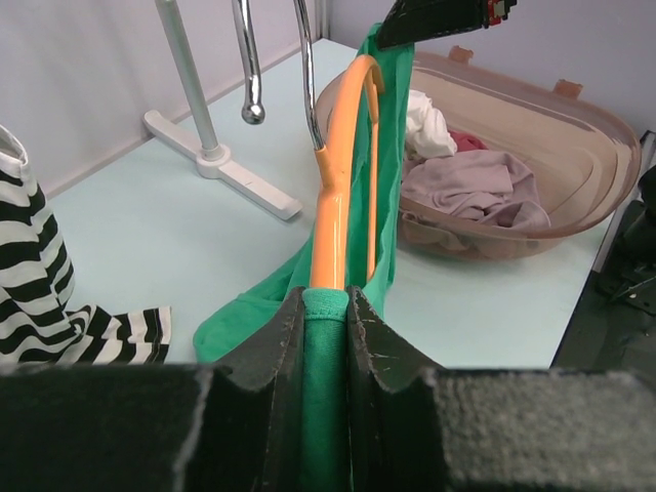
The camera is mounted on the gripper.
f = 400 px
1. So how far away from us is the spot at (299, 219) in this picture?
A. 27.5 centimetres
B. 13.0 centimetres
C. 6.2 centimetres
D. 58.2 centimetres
D. 58.2 centimetres
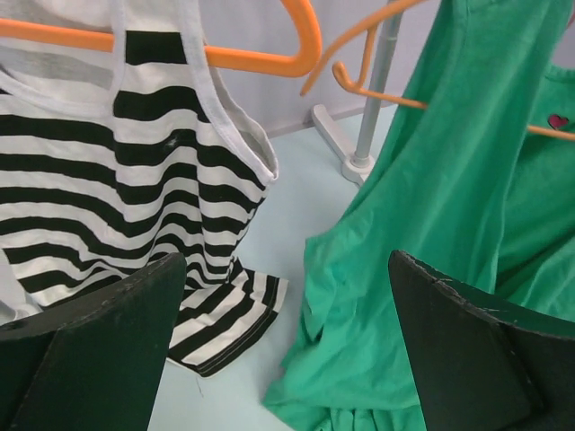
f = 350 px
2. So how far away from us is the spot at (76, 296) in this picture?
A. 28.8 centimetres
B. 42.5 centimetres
B. 42.5 centimetres
